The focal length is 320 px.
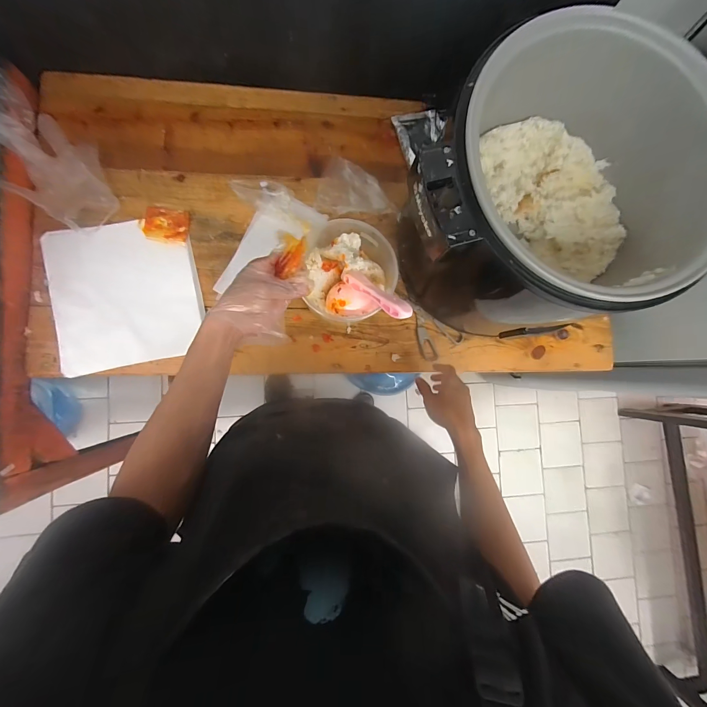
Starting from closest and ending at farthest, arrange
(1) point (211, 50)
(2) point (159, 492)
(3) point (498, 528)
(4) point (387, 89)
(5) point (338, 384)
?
(2) point (159, 492) → (3) point (498, 528) → (1) point (211, 50) → (4) point (387, 89) → (5) point (338, 384)

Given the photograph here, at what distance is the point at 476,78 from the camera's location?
0.371 m

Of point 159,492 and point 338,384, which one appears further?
point 338,384

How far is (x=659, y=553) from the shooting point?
1.510m

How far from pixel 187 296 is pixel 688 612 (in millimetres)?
2402

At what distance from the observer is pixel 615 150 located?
0.536m

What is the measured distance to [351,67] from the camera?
65.9 cm

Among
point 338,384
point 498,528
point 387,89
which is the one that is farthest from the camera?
point 338,384

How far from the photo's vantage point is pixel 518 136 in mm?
552

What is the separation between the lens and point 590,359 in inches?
28.11

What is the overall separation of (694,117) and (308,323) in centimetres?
63.1

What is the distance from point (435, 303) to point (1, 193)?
81.4cm

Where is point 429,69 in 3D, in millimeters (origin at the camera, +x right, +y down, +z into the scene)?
(156, -580, 659)

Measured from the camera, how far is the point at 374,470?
0.332 m

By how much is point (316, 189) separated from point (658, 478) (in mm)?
1939

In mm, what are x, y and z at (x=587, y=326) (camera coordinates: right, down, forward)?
(522, -61, 722)

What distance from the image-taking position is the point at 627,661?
234 millimetres

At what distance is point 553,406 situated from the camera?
1.527 metres

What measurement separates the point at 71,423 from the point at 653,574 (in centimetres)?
260.9

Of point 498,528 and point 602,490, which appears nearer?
point 498,528

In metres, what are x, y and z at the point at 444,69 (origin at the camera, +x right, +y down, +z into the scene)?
(0.184, -0.575, 0.654)

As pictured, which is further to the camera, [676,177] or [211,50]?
[211,50]

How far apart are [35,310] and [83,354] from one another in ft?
0.431
